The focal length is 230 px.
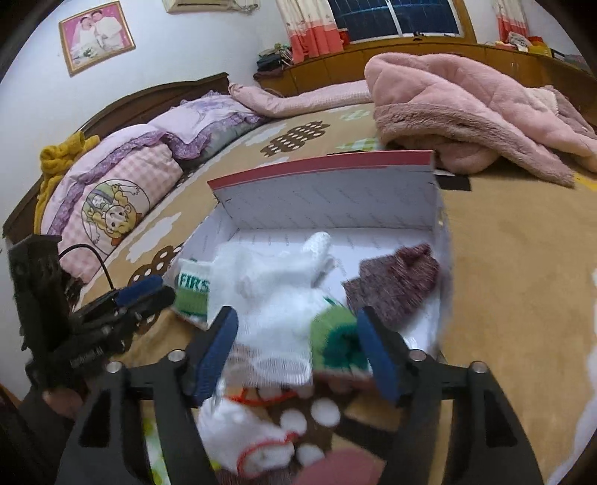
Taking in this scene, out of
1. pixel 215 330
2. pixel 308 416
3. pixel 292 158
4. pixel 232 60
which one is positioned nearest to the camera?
pixel 215 330

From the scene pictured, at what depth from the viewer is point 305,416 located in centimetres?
13.2

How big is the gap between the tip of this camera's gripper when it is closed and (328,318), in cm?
1.8

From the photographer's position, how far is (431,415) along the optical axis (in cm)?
4.5

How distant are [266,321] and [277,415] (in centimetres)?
7.6

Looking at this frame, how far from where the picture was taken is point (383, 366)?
0.250ft

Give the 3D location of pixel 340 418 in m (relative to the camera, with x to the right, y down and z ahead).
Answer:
(0.028, 0.113, 0.123)

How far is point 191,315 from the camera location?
0.199 meters

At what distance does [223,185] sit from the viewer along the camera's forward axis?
284 millimetres

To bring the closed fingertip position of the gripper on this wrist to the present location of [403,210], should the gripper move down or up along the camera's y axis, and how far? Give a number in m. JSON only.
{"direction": "up", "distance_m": 0.076}

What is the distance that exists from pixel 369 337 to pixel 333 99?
100.4 centimetres

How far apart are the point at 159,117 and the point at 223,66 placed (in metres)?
1.352

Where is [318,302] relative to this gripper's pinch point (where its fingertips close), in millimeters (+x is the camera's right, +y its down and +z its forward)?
(12, -2, 22)

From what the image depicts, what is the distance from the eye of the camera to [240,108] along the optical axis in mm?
1002

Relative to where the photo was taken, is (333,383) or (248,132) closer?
(333,383)

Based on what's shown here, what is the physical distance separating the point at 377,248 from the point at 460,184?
0.533 feet

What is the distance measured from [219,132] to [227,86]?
128.1 cm

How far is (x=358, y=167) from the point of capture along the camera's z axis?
192mm

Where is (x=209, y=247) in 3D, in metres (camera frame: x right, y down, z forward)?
(-0.125, -0.004, 0.303)

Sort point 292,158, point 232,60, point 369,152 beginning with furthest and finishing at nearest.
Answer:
1. point 232,60
2. point 292,158
3. point 369,152

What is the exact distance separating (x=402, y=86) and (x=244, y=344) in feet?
1.316

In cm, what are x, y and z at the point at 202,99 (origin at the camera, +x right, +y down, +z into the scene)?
(-53.7, -84.9, 99.5)

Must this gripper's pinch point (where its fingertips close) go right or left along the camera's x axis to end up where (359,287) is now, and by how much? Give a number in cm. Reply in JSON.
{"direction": "right", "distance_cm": 4.3}

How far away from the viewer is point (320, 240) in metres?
0.212

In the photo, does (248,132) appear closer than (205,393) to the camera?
No

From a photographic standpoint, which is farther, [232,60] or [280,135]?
[232,60]

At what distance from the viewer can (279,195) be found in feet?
0.861
